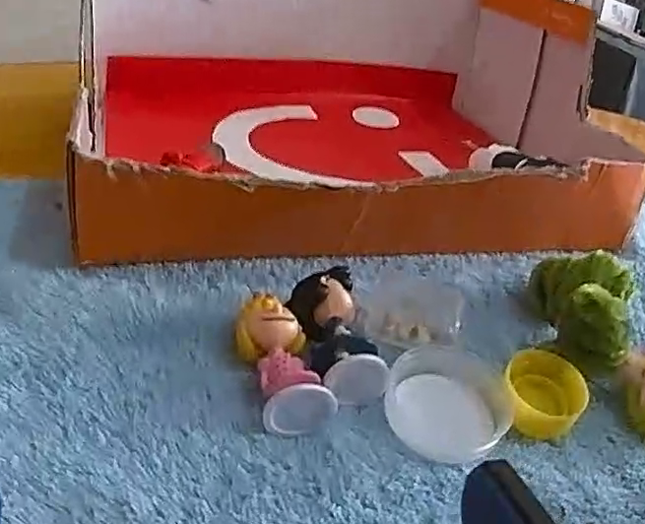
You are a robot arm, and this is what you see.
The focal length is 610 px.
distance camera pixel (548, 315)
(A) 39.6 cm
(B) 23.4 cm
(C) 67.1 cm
B
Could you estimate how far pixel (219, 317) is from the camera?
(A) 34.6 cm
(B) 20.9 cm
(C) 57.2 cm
B
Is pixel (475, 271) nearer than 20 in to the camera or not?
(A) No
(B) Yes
B
